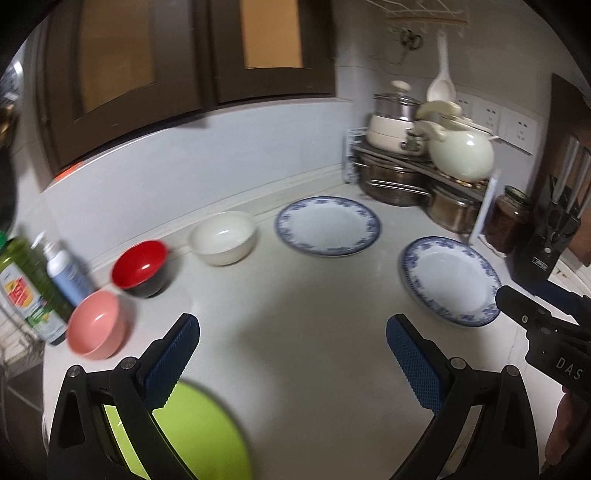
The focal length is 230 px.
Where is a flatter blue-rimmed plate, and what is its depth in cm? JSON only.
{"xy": [317, 225], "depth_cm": 47.1}
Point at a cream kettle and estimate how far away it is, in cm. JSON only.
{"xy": [460, 148], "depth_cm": 30.8}
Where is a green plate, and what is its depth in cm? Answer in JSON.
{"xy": [200, 430], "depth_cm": 17.3}
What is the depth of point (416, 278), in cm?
32.8
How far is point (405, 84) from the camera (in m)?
0.38
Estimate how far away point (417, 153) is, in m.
0.44
